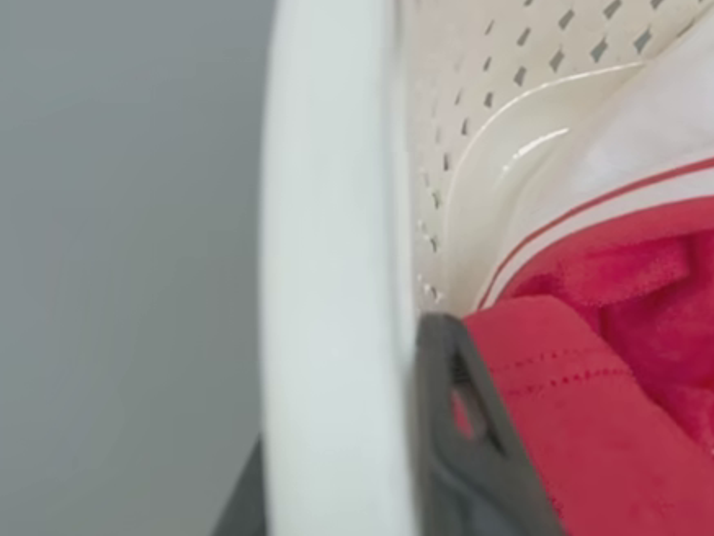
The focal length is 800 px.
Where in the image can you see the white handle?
(330, 224)

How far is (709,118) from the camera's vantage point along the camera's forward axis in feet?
0.57

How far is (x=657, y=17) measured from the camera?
19.5 centimetres

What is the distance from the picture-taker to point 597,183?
6.80 inches

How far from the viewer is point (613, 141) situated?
175mm
